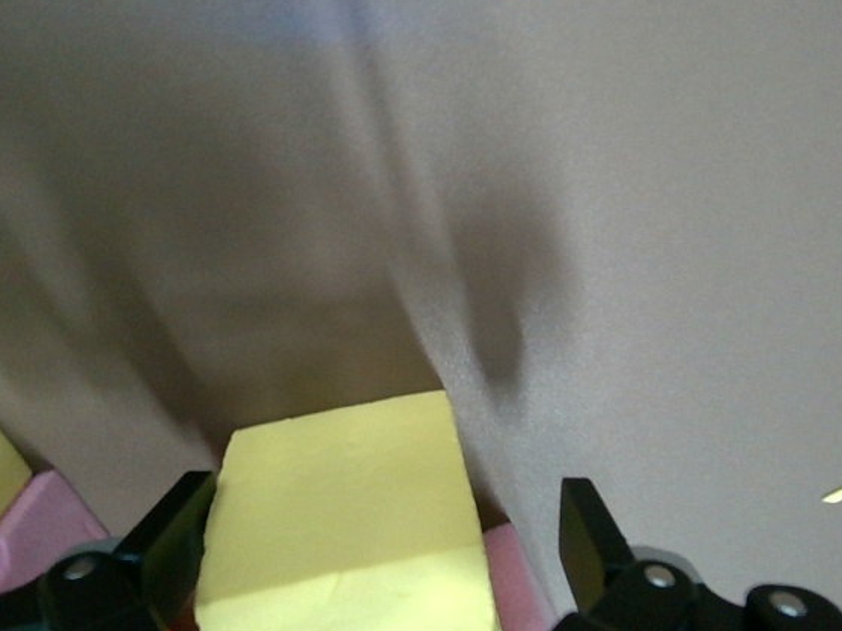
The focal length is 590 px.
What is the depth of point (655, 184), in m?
0.152
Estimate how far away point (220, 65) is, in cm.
13.2
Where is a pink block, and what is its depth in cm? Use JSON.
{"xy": [48, 520], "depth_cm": 15.8}
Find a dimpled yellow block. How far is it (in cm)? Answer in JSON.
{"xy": [342, 536], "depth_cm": 12.5}
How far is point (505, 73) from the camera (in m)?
0.138
